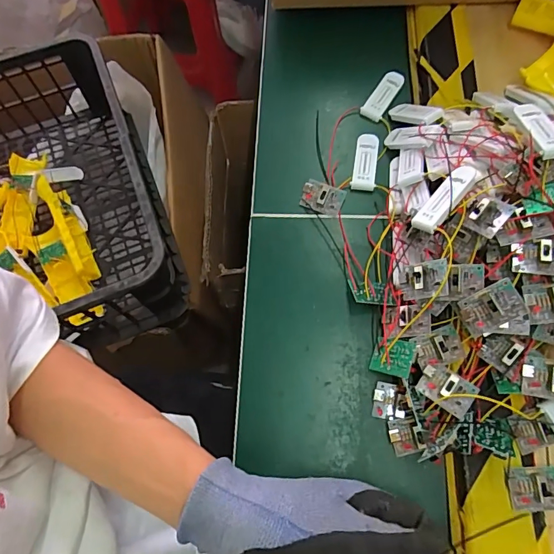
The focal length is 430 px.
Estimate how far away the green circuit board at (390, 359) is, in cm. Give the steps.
Edge pixels: (370, 358), (415, 358)
Physical size ≈ 3.3 cm
Size in pixels = 415 − 370 = 45 px
Depth = focal length × physical size / size in pixels = 430 × 3.3 / 45 = 31.5 cm
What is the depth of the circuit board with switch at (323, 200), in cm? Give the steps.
Edge pixels: (302, 190), (342, 205)
Physical size ≈ 3.8 cm
Size in pixels = √((342 − 302)² + (205 − 190)²) = 43 px
Depth = focal length × physical size / size in pixels = 430 × 3.8 / 43 = 38.0 cm
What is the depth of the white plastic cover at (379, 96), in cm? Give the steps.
Edge pixels: (397, 72), (367, 118)
Physical size ≈ 5.4 cm
Size in pixels = √((397 − 367)² + (118 − 72)²) = 55 px
Depth = focal length × physical size / size in pixels = 430 × 5.4 / 55 = 42.2 cm
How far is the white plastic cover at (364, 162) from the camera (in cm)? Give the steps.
Edge pixels: (367, 133), (362, 191)
Physical size ≈ 5.2 cm
Size in pixels = √((367 − 362)² + (191 − 133)²) = 58 px
Depth = focal length × physical size / size in pixels = 430 × 5.2 / 58 = 38.6 cm
